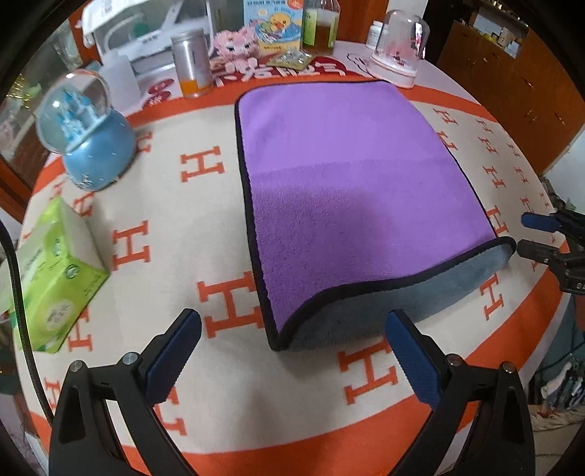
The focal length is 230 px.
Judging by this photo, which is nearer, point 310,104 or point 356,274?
point 356,274

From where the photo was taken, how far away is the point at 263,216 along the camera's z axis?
0.616 ft

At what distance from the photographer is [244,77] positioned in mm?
298

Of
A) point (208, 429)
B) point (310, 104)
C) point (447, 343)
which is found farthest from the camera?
point (310, 104)

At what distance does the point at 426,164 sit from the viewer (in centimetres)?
23.1

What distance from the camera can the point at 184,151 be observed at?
221 millimetres

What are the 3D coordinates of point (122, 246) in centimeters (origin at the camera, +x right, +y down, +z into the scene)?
(-16.4, -0.2, 17.4)

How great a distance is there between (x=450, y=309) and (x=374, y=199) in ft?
0.431

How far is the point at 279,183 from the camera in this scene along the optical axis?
0.201m

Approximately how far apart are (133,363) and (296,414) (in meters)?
0.124

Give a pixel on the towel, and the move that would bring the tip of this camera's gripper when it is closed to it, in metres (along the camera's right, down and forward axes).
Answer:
(351,191), offset (0.058, -0.089, 0.073)

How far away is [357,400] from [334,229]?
14.2 centimetres

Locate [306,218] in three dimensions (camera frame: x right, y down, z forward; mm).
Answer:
(13, -25, 189)

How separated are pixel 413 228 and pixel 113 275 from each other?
0.951 ft

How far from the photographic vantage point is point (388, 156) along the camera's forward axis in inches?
8.99

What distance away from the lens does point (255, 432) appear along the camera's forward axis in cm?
12.6

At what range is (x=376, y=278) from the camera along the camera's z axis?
173 mm

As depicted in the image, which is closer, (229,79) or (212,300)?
(212,300)
